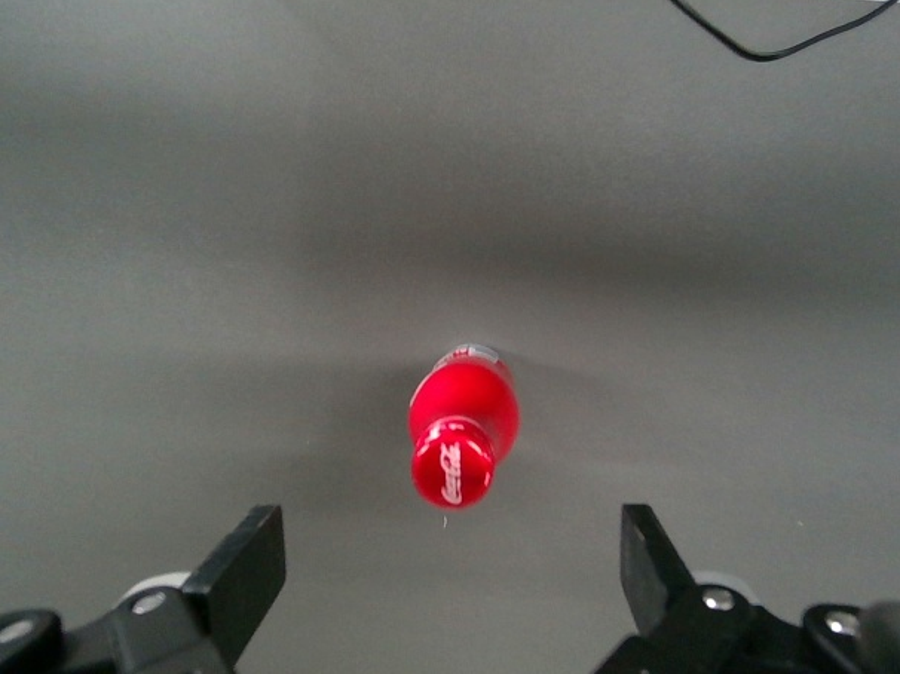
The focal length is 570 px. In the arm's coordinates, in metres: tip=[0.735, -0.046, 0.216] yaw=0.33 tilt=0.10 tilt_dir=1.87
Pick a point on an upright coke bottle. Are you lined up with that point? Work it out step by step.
Upright coke bottle: pixel (465, 429)
Where the gripper would land: (454, 469)
Error right in the image: about 0.003 m
Error up in the image: about 0.013 m
Image right, in the arm's axes = (cos(yaw), sin(yaw)) = (cos(0.33), sin(0.33)) = (0.946, 0.324)
Image up, in the arm's axes = (-sin(yaw), cos(yaw)) = (-0.324, 0.946)
Move = error right * image right + error up * image up = 0.003 * (0.946, 0.324) + 0.013 * (-0.324, 0.946) = (-0.001, 0.013) m
New position = tip + move = (0.735, -0.046) + (-0.001, 0.013) = (0.734, -0.033) m
Length of the move = sqrt((-0.001)^2 + 0.013^2) = 0.013 m
Lined up (within 0.02 m)? 0.013 < 0.02, so yes
